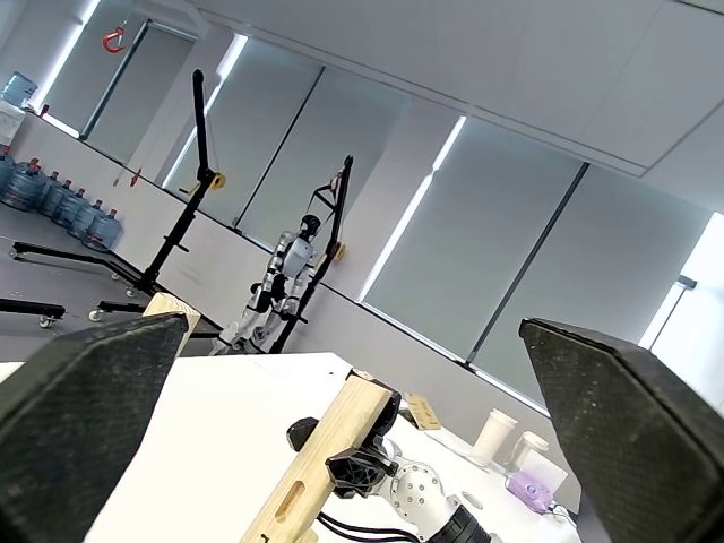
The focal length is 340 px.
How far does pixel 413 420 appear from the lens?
1155mm

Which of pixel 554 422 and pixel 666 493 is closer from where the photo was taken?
pixel 666 493

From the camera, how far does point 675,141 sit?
70.27 inches

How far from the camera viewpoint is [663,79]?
60.21 inches

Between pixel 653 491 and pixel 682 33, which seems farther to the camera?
pixel 682 33

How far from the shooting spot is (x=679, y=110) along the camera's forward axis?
1.617 m

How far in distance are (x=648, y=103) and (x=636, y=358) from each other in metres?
2.319

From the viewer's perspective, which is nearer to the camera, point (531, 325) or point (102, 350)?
point (102, 350)

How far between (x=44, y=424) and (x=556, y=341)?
0.098m

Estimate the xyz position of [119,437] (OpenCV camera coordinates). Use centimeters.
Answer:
(-5.0, 2.9, 7.1)

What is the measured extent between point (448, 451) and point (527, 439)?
0.254m

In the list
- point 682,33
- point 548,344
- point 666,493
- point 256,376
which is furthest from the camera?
point 682,33

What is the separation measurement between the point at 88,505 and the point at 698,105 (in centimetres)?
233.8

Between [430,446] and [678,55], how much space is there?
1.858m

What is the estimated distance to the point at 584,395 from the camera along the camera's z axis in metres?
0.071

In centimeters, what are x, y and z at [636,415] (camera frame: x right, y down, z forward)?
(4.8, 2.1, 6.0)

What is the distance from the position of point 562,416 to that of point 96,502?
0.099 metres

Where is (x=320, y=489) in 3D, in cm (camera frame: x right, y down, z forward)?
(-3.3, 15.7, 28.1)

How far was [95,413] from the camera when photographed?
6.3 centimetres

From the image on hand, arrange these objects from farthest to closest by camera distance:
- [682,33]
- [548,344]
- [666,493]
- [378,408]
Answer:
[682,33] → [378,408] → [548,344] → [666,493]

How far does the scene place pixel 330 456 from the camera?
28.8 cm

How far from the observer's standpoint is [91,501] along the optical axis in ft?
0.207

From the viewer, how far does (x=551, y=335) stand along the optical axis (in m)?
0.081
